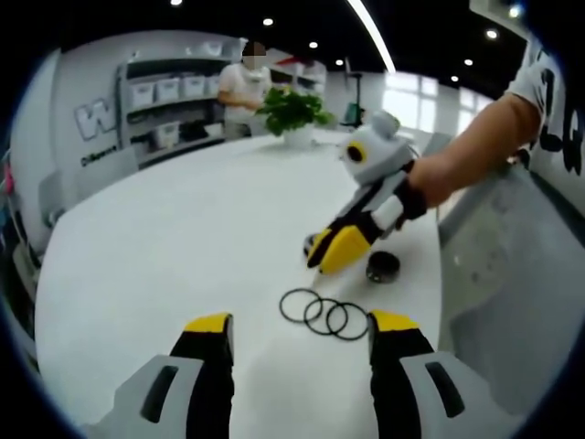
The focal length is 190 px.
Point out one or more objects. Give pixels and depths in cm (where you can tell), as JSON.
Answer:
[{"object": "wheel", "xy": [383, 267], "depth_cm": 20.5}, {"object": "person", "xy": [242, 87]}, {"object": "rings", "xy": [324, 314]}]

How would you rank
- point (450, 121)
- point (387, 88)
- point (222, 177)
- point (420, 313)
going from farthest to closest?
point (387, 88) → point (450, 121) → point (222, 177) → point (420, 313)

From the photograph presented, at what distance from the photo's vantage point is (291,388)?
11.3 cm

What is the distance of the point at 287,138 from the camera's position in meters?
0.864

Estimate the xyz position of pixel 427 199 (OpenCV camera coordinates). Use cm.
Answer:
(16.2, -3.1, 20.4)

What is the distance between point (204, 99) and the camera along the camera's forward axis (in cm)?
179.9

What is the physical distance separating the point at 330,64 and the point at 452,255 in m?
5.740

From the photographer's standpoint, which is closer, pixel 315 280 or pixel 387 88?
pixel 315 280

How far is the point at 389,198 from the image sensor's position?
0.166 m

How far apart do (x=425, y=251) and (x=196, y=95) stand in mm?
2437

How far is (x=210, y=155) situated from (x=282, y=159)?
42.3cm

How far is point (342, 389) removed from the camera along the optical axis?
0.111 meters

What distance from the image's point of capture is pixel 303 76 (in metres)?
2.999

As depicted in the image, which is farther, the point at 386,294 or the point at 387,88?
the point at 387,88

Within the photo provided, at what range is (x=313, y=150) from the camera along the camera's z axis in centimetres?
85.4

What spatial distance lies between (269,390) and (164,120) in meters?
2.842

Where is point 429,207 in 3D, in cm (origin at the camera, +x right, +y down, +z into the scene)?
(17.3, -2.3, 21.4)

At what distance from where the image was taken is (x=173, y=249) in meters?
0.252
